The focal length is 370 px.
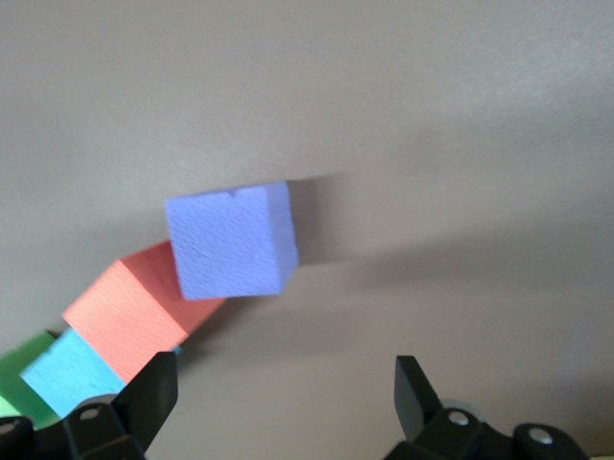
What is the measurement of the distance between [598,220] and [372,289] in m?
0.15

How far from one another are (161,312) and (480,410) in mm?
229

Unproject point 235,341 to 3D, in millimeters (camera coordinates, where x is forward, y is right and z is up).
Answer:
(282, -57, -82)

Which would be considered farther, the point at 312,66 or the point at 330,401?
the point at 330,401

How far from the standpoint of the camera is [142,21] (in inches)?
9.59

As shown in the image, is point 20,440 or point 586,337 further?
point 586,337

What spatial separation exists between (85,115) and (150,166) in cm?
5.9

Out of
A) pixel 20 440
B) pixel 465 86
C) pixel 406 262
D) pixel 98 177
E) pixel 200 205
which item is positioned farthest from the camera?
pixel 98 177

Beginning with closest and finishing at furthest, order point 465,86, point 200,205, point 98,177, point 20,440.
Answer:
point 20,440 < point 200,205 < point 465,86 < point 98,177

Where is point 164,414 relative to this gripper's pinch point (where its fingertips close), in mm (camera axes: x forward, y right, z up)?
(-25, -44, -6)

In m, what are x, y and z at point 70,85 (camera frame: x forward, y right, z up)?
(0.260, -0.169, 0.105)

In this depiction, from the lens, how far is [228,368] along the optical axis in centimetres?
28.8

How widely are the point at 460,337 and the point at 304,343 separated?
10.9 centimetres

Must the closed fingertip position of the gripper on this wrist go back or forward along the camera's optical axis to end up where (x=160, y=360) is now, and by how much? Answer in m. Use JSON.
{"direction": "back", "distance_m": 0.024}

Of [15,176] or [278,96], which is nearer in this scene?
[278,96]

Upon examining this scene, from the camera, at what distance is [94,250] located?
285mm

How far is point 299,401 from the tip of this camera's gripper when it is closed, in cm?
13.7

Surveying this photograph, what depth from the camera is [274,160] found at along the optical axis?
0.820 feet

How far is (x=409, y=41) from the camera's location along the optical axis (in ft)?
0.73

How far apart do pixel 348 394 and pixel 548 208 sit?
18.7cm

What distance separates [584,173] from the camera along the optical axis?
0.22 meters

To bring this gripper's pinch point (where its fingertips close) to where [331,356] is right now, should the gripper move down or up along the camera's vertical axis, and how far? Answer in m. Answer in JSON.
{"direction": "down", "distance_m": 0.028}

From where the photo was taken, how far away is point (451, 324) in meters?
0.26

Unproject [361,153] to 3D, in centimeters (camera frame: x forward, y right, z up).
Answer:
(24.0, 3.3, 5.2)

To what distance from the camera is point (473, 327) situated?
0.829 feet

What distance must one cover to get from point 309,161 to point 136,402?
0.17 m

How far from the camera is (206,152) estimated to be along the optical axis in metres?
0.26
